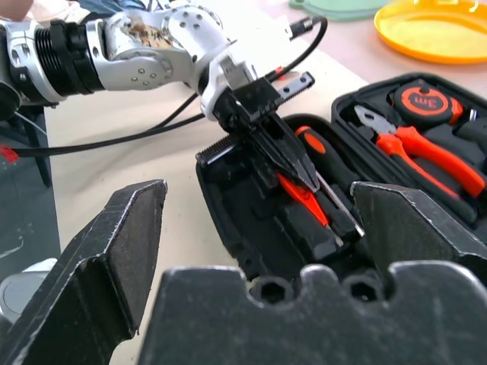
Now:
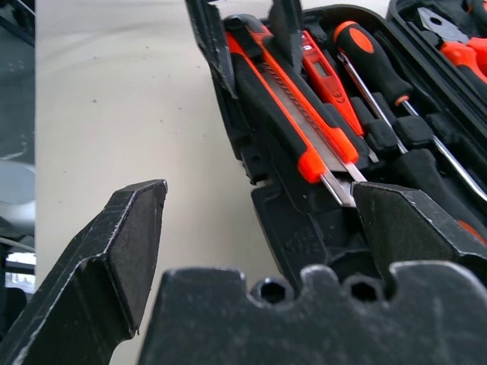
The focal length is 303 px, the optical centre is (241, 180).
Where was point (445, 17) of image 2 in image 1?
[376, 112]
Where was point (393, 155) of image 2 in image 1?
[353, 237]
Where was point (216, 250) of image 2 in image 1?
hidden
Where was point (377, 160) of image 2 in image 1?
[342, 244]
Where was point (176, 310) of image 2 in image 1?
on the gripper
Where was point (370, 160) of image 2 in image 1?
[337, 244]
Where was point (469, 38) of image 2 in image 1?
[396, 127]
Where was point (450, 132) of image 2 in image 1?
hidden
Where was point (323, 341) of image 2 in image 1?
on the gripper
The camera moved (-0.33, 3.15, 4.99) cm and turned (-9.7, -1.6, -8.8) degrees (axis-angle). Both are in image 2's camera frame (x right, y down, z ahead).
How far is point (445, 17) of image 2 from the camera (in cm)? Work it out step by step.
In image 1: (376, 112)
Lens distortion: small
Without the rotation = (376, 112) rotated by (9.7, 1.6, 8.8) degrees = (407, 78)
Shift in y = 78 - 17 = 61 px
Pixels from centre = 78 - 180 = -102 px
Depth = (focal length × move down - pixels from centre × move ahead) / shift = (303 × 3.15 - (-102) × 4.99) / 61 = (954.45 - (-508.98)) / 61 = 1463.43 / 61 = 24.0 cm
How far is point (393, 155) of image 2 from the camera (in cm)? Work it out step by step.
In image 1: (353, 237)
Lens distortion: small
Without the rotation = (353, 237) rotated by (9.7, 1.6, 8.8) degrees = (354, 202)
Shift in y = 202 - 155 = 47 px
Pixels from centre = 202 - 180 = 22 px
Depth = (focal length × move down - pixels from centre × move ahead) / shift = (303 × 3.15 - 22 × 4.99) / 47 = (954.45 - 109.78) / 47 = 844.67 / 47 = 18.0 cm
